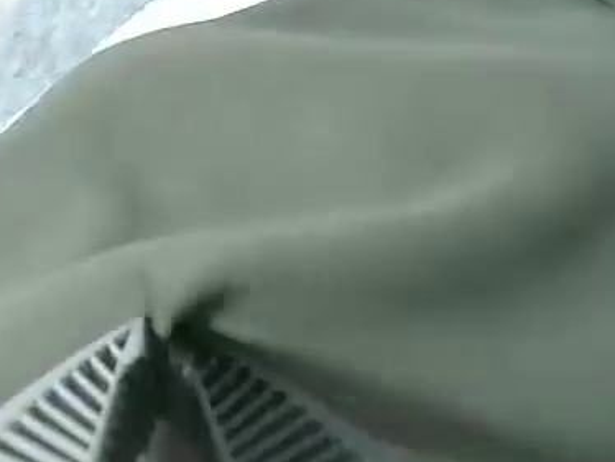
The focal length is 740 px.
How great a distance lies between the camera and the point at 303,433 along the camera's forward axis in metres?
0.097

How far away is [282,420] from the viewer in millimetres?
100

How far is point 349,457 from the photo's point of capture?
0.092 metres

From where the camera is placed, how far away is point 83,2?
0.375 m

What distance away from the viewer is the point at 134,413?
10.2 cm

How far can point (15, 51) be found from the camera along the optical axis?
1.247 feet

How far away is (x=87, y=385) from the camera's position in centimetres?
9.8
